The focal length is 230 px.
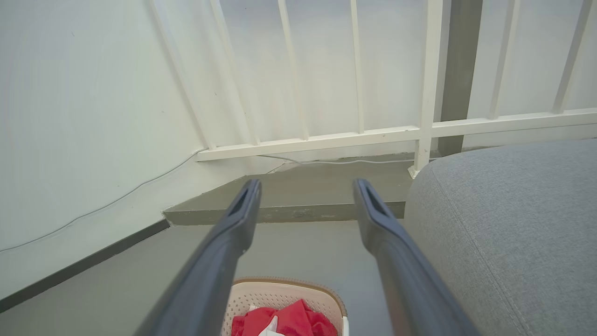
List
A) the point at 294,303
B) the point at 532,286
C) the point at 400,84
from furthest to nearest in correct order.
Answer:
the point at 400,84 → the point at 294,303 → the point at 532,286

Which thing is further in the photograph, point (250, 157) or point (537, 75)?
point (250, 157)

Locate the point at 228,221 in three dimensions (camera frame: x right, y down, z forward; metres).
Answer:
(-0.026, 0.020, 0.085)

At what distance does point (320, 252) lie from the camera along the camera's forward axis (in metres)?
0.706

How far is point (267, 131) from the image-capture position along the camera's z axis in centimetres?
107.2

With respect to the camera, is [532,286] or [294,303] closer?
[532,286]

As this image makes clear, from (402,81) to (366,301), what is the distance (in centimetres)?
78.8

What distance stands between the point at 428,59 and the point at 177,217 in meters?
1.081

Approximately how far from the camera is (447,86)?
88.9 centimetres

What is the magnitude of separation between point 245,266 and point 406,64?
3.034 feet

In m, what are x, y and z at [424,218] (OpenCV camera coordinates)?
(0.224, 0.092, 0.400)

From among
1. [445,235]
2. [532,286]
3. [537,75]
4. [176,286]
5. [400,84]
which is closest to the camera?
[176,286]

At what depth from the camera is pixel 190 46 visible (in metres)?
0.824

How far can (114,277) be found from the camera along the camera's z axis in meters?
0.768

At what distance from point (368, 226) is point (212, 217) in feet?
3.034

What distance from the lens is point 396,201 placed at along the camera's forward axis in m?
0.741

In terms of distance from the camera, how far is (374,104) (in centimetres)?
95.1

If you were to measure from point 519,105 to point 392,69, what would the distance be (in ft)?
1.426

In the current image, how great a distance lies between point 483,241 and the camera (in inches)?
10.83

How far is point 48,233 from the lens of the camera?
73.2 centimetres

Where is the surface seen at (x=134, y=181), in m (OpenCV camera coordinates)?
(-0.625, 0.057, 0.849)

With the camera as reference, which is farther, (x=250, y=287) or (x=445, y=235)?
(x=250, y=287)

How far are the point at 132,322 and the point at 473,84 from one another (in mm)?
1366
